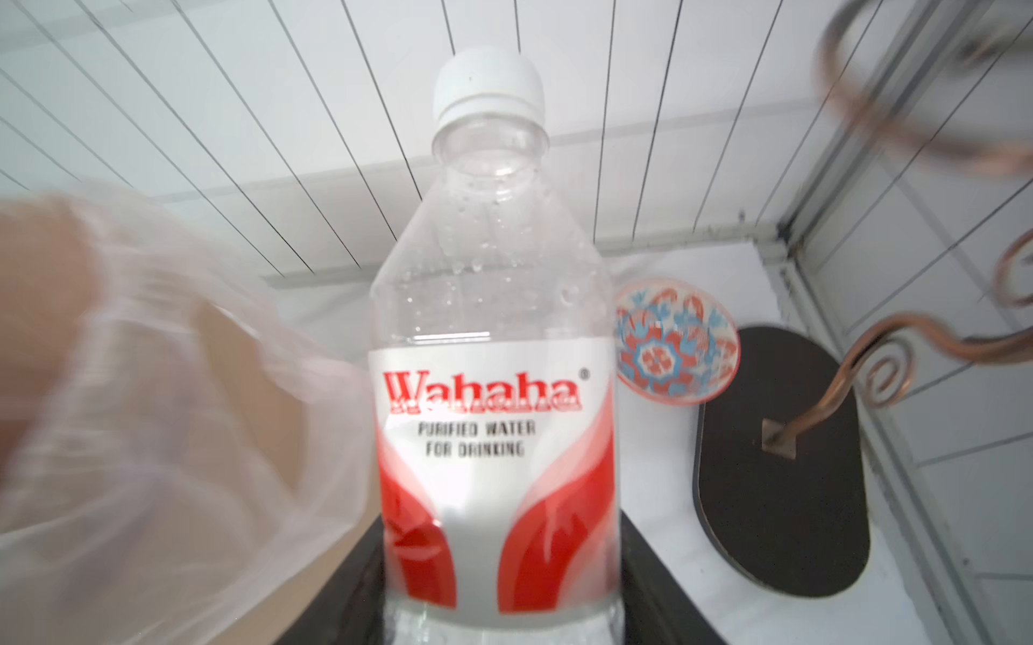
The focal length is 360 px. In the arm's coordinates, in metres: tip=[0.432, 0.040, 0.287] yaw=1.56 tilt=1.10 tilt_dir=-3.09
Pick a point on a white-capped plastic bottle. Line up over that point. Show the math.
White-capped plastic bottle: at (497, 391)
Going straight down, the gripper lands at: (507, 527)
Gap right in the image ≈ 0.005 m (as if seen from straight overhead; perspective puts the point's pixel left of the landing spot)
Gap up in the image ≈ 0.013 m
Image right, in the arm's axes = (cos(yaw), sin(yaw)) = (cos(1.56), sin(1.56)) = (0.011, 1.000)
Image up, in the arm's axes = (-sin(yaw), cos(yaw)) = (-1.000, 0.011)
Move = gap right · image right + gap up · image up = 0.005 · (0.011, 1.000) + 0.013 · (-1.000, 0.011) = (-0.013, 0.005) m
Goal = tip + move = (0.432, 0.040) + (-0.013, 0.005) = (0.419, 0.045) m
Distance to move = √((-0.013)² + 0.005²) = 0.014 m
Lined up to begin with (within 0.02 m)? 0.014 < 0.02, so yes
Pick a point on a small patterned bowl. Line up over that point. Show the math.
Small patterned bowl: at (672, 340)
Going straight down, the gripper lands at: (507, 527)
Gap right in the image ≈ 0.150 m
Gap up in the image ≈ 0.202 m
Image right, in the arm's axes = (cos(yaw), sin(yaw)) = (cos(1.56), sin(1.56)) = (0.011, 1.000)
Image up, in the arm's axes = (-sin(yaw), cos(yaw)) = (-1.000, 0.011)
Move = gap right · image right + gap up · image up = 0.150 · (0.011, 1.000) + 0.202 · (-1.000, 0.011) = (-0.200, 0.152) m
Goal = tip + move = (0.432, 0.040) + (-0.200, 0.152) = (0.232, 0.192) m
Distance to move = √((-0.200)² + 0.152²) = 0.251 m
Lined up to begin with (within 0.02 m)? 0.251 ≥ 0.02, so no
